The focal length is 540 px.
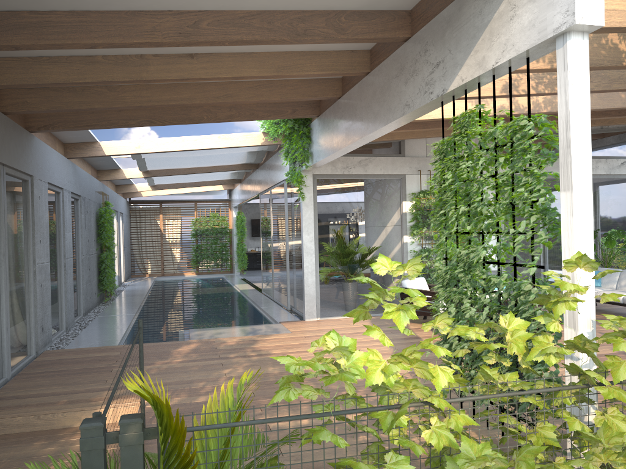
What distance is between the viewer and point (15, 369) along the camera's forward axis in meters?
6.54

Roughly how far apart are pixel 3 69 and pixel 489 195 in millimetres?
4719

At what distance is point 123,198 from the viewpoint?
1957cm

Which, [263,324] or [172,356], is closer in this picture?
[172,356]

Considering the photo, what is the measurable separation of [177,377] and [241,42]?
367cm

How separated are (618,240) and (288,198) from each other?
704 centimetres

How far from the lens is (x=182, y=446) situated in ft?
6.32

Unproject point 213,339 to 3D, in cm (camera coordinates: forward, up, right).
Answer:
(828, -160, -153)

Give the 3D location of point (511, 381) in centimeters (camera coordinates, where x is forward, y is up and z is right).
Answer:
(241, -66, 88)

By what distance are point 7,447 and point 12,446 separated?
4 cm

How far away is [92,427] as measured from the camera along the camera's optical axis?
6.40 feet

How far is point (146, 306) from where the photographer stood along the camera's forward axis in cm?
1305

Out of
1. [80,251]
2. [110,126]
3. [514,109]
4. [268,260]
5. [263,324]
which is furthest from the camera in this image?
[268,260]

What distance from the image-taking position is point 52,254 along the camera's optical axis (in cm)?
873

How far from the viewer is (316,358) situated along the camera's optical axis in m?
2.25

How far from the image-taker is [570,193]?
3162 millimetres

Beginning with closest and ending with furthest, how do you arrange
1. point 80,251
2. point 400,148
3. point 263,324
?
point 263,324 → point 400,148 → point 80,251

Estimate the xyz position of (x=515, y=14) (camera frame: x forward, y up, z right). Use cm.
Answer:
(353, 143, 132)

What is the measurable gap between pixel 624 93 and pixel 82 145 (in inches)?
371

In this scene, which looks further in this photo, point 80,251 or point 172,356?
point 80,251

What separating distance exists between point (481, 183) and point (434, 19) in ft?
5.06

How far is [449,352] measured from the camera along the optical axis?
2.39 meters

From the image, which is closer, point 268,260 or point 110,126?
point 110,126
